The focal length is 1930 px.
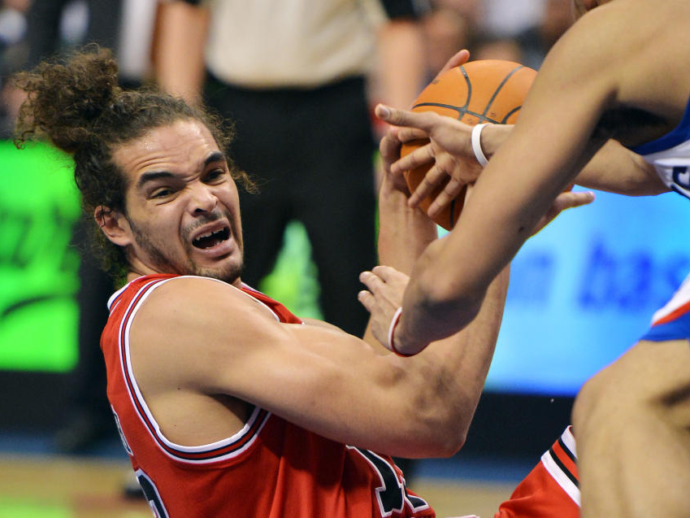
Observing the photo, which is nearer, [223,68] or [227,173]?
[227,173]

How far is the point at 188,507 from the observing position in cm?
415

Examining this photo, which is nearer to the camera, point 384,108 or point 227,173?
point 384,108

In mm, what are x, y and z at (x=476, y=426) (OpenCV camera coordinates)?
(682, 867, 10010)

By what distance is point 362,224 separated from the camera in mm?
7149

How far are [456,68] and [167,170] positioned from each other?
0.76 meters

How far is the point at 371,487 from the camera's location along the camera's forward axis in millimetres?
4360

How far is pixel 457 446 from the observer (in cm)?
431

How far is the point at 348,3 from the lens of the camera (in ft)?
23.4

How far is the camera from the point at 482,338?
4.40 metres

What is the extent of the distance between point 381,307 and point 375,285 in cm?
15

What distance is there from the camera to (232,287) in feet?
14.2

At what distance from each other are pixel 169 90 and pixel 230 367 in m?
3.12

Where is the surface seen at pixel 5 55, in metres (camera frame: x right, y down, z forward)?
(-2.51, -1.50, 14.27)

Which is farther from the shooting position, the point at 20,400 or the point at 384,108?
the point at 20,400

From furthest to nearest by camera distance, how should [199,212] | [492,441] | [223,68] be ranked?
[492,441] > [223,68] > [199,212]

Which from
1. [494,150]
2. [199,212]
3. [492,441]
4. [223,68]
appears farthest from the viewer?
[492,441]

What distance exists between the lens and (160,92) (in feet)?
17.6

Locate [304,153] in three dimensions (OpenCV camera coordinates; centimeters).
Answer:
(-15, -39, 711)

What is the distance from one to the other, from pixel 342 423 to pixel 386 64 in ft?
11.4

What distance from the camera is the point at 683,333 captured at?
9.98ft

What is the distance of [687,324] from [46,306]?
25.4ft

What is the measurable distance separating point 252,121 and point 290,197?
0.31 m
